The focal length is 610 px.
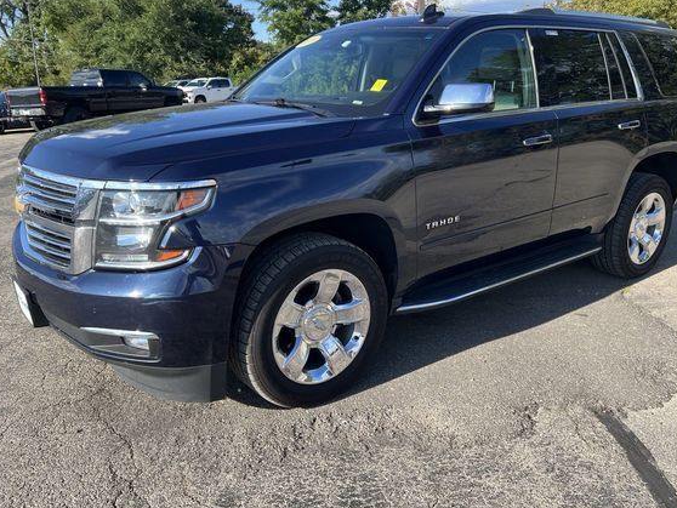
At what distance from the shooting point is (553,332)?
394cm

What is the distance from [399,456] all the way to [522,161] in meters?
1.94

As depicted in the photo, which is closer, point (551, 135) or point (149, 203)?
point (149, 203)

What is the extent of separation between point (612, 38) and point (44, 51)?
49.2m

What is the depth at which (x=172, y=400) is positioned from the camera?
279 centimetres

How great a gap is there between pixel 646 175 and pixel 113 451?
424cm

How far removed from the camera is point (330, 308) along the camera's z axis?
303 centimetres

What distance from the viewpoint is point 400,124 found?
124 inches

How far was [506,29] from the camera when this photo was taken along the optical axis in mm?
3727

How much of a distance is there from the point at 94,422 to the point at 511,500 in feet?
6.44

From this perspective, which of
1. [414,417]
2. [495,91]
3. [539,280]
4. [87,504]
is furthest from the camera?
[539,280]

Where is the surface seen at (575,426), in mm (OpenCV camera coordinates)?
(1143, 830, 2927)

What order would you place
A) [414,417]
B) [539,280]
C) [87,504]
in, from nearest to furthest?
[87,504]
[414,417]
[539,280]

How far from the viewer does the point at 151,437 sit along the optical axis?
2.89 m

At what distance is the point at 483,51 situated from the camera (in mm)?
3611

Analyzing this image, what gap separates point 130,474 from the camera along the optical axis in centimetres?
263

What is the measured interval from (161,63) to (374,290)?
37861 mm

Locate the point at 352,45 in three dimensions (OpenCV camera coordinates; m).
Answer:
(0.09, -1.35, 3.95)

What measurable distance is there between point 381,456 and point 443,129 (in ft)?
5.63

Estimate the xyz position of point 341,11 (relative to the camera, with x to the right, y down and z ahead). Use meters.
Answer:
(0.18, -13.98, 35.12)

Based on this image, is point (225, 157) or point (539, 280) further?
point (539, 280)

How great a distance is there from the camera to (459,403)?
314cm
